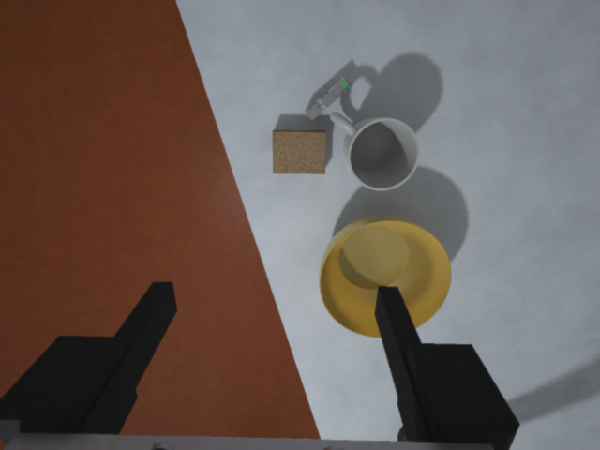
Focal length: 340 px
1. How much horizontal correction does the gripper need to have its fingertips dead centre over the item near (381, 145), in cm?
9
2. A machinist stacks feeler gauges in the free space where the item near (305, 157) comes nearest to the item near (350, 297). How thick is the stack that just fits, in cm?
6
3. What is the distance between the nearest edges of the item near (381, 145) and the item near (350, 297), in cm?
4
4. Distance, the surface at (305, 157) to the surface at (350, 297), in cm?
20
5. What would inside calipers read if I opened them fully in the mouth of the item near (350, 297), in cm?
15
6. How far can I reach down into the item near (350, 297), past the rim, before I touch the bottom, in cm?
7
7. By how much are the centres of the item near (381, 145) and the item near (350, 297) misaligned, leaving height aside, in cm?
15
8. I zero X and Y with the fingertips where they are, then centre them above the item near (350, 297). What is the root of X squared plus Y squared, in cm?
16
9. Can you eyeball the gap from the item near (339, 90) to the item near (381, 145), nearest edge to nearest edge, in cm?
1
